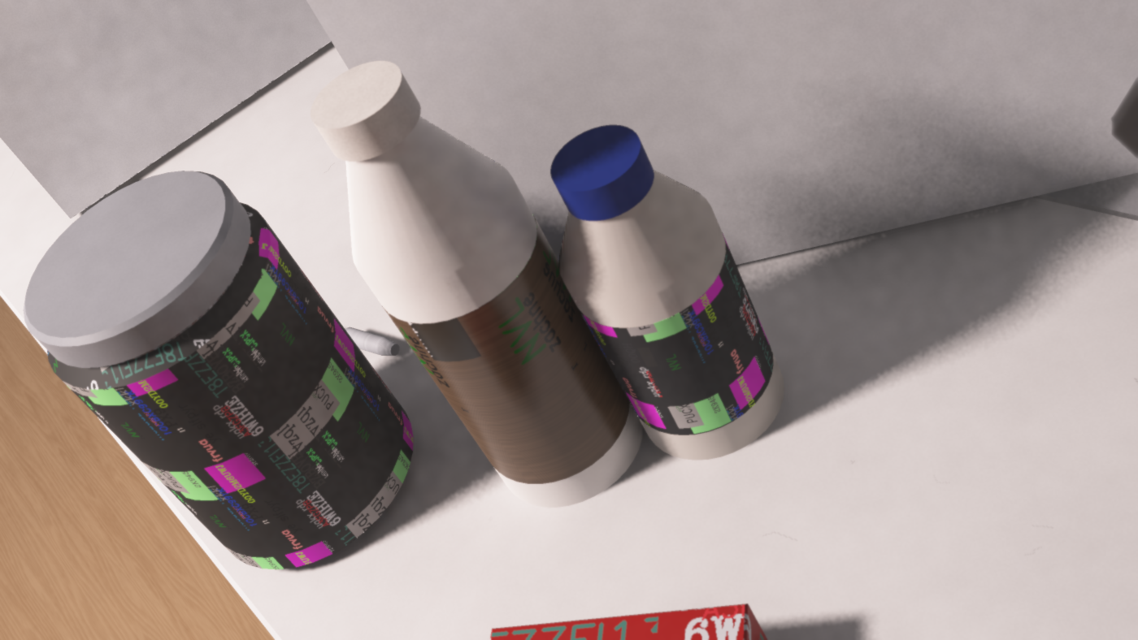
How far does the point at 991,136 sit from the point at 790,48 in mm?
83

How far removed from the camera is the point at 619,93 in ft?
1.615

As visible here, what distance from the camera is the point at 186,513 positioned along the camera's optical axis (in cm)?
57.8

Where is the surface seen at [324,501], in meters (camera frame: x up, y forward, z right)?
(-0.067, 0.507, -0.090)

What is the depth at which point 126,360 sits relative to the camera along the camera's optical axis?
1.471 ft

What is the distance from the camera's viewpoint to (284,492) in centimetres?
49.7

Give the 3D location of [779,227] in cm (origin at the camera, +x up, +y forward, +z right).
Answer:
(3.6, 53.5, 8.1)

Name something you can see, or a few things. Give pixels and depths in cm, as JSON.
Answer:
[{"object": "plug", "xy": [373, 343], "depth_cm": 59.5}]

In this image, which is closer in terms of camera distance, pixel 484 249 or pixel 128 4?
pixel 484 249

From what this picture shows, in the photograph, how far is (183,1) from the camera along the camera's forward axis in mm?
742

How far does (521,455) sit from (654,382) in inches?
2.18

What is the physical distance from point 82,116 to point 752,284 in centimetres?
40.2

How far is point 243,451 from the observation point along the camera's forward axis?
48.0 cm

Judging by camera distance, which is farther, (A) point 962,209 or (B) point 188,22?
(B) point 188,22

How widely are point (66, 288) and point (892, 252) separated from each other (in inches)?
11.79

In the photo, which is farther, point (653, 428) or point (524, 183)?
point (524, 183)

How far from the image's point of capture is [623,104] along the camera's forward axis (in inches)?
19.51

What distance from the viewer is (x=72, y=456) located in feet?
5.450
